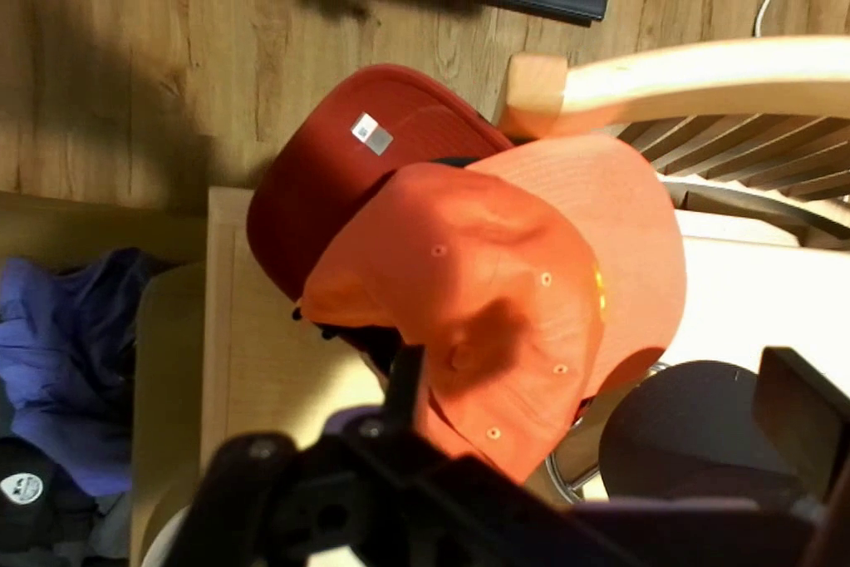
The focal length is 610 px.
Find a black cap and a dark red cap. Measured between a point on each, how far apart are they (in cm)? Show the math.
Black cap: pixel (686, 414), depth ≈ 36.1 cm
Dark red cap: pixel (355, 172), depth ≈ 41.8 cm
Difference in the image plane ≈ 25.9 cm
Depth difference = 41.8 - 36.1 = 5.7 cm
Total distance = √(difference in the image plane² + depth difference²) = √(25.9² + 5.7²) = 26.5 cm
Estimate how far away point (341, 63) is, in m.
1.17
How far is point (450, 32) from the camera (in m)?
1.17
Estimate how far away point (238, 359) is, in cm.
45.2
